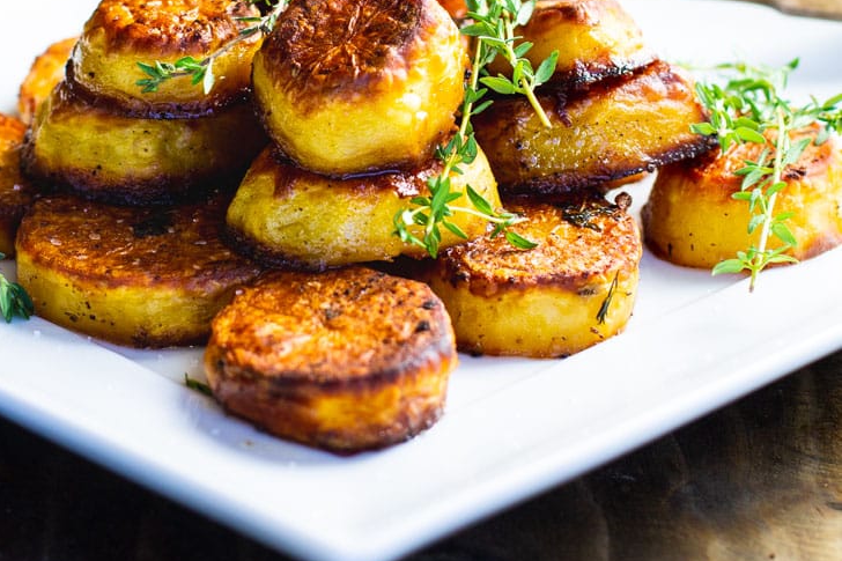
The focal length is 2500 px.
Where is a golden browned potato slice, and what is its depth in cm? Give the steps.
Pixel: (340, 213)
Opposite edges: (227, 218), (499, 203)
Size in the image = sqrt((499 - 227)^2 + (218 - 203)^2) = 272 px
Actual size: about 5.1 cm
Distance from the camera = focal length * actual size / size in the image = 2500 * 5.1 / 272 = 46.9 cm
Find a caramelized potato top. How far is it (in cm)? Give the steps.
Pixel: (332, 327)
Opposite edges: (214, 333), (450, 323)
Size in the image = sqrt((450 - 214)^2 + (333 - 323)^2) = 236 px
Actual size: about 4.2 cm
Distance from the camera = focal length * actual size / size in the image = 2500 * 4.2 / 236 = 44.5 cm
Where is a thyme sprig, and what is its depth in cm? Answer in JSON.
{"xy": [480, 85], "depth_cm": 51.0}
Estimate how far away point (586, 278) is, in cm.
46.6
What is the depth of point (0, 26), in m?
0.60
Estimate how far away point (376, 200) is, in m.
0.46
